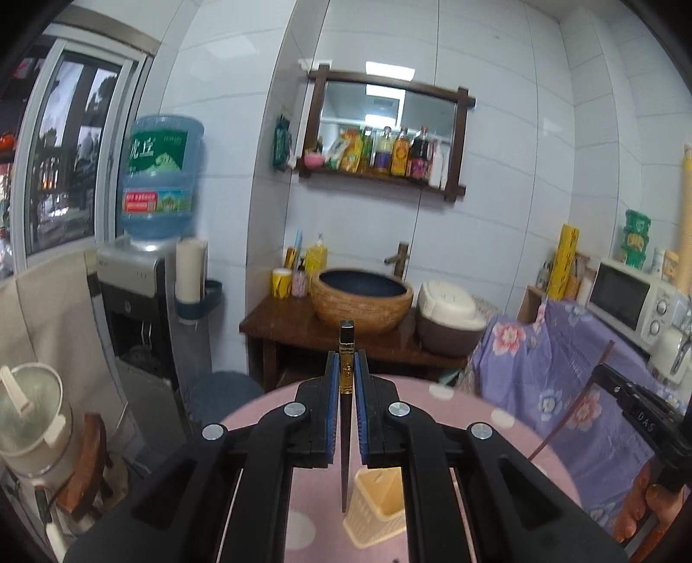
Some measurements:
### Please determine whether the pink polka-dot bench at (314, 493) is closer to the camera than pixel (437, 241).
Yes

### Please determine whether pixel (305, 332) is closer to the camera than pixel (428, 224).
Yes

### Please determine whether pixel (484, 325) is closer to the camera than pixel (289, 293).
Yes

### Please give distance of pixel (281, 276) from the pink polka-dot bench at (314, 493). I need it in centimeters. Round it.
87

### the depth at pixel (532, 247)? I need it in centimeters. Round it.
113

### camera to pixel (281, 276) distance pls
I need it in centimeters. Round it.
109

